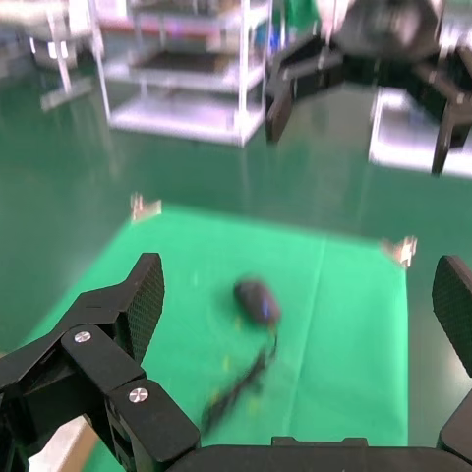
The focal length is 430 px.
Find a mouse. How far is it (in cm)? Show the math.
Pixel: (252, 294)
Edges: (243, 279), (274, 326)
Apparent size = sqrt((274 - 243)^2 + (326 - 279)^2) = 56 px
Actual size ≈ 7.8 cm
Depth = focal length * actual size / apparent size = 430 * 7.8 / 56 = 59.9 cm
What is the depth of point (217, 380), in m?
0.544
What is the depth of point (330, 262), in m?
0.690
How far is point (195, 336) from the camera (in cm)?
58.7
